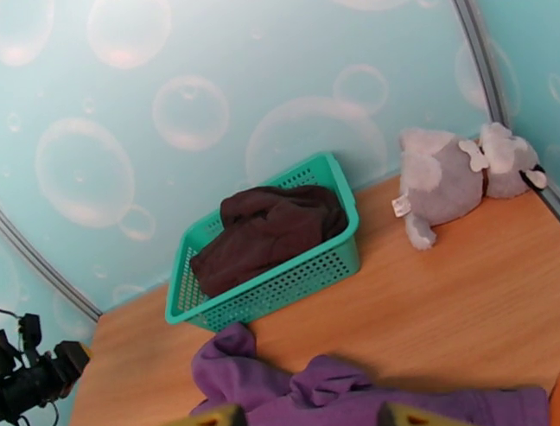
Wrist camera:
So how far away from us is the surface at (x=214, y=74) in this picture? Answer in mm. Its depth is about 616 millimeters.
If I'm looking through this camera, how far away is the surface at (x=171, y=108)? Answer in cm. I'd say 65.3 centimeters.
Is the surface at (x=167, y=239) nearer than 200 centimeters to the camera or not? Yes.
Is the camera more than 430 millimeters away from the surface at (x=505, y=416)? No.
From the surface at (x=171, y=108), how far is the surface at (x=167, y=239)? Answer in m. Roughly 0.325 meters in a straight line.
